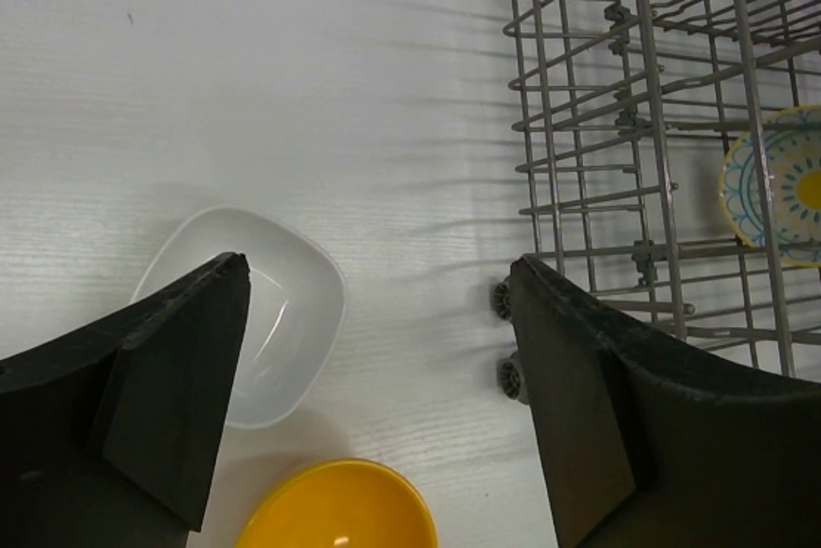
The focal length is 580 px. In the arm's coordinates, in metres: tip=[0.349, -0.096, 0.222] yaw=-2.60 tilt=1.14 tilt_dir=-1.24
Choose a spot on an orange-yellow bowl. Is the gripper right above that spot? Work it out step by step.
Orange-yellow bowl: at (345, 502)
Spot straight below the gripper: (244, 297)
Error right in the picture: about 0.055 m
Error up in the picture: about -0.112 m
Picture right, in the arm's axes = (cos(yaw), sin(yaw)) = (cos(-2.60), sin(-2.60)) = (-0.857, -0.516)
Picture up, in the arm's axes = (-sin(yaw), cos(yaw)) = (0.516, -0.857)
Move = error right * picture right + error up * picture up = 0.055 * (-0.857, -0.516) + (-0.112) * (0.516, -0.857) = (-0.105, 0.068) m
Goal = tip + move = (0.349, -0.096) + (-0.105, 0.068) = (0.244, -0.028) m
Length of the move = sqrt((-0.105)^2 + 0.068^2) = 0.125 m
Lined up (within 0.02 m)? 0.125 >= 0.02, so no
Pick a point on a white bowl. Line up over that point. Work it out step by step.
White bowl: at (299, 288)
Spot straight below the gripper: (244, 297)
Error right in the picture: about 0.029 m
Error up in the picture: about 0.005 m
Picture right, in the arm's axes = (cos(yaw), sin(yaw)) = (cos(-2.60), sin(-2.60)) = (-0.857, -0.516)
Picture up, in the arm's axes = (-sin(yaw), cos(yaw)) = (0.516, -0.857)
Move = error right * picture right + error up * picture up = 0.029 * (-0.857, -0.516) + 0.005 * (0.516, -0.857) = (-0.022, -0.019) m
Goal = tip + move = (0.349, -0.096) + (-0.022, -0.019) = (0.327, -0.115) m
Length of the move = sqrt((-0.022)^2 + (-0.019)^2) = 0.029 m
Lined up before moving (within 0.02 m)? 0.029 >= 0.02, so no
